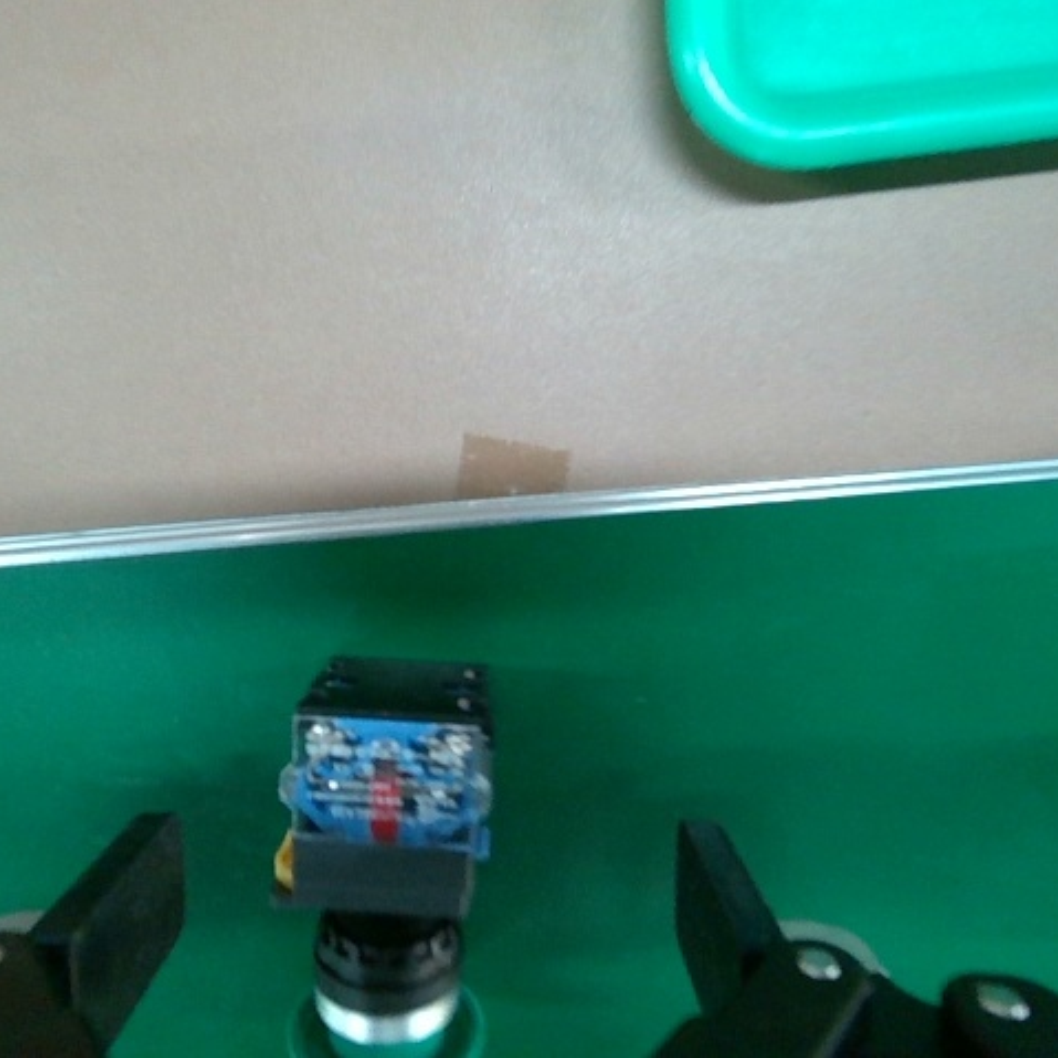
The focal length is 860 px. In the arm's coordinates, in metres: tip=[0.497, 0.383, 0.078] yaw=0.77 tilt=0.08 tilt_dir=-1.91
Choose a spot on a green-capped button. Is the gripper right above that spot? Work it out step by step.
Green-capped button: pixel (389, 798)
Going straight down, the gripper lands at: (437, 842)
Gap right in the picture ≈ -0.005 m
Gap up in the picture ≈ 0.019 m
Picture right, in the arm's axes = (cos(yaw), sin(yaw)) = (cos(0.77), sin(0.77)) = (0.718, 0.696)
Picture up, in the arm's axes = (-sin(yaw), cos(yaw)) = (-0.696, 0.718)
Move = gap right * picture right + gap up * picture up = -0.005 * (0.718, 0.696) + 0.019 * (-0.696, 0.718) = (-0.017, 0.010) m
Target = tip + move = (0.497, 0.383) + (-0.017, 0.010) = (0.480, 0.393) m
Distance to move = sqrt((-0.017)^2 + 0.010^2) = 0.01972 m
Lined up (within 0.02 m)? 0.01972 < 0.02, so yes
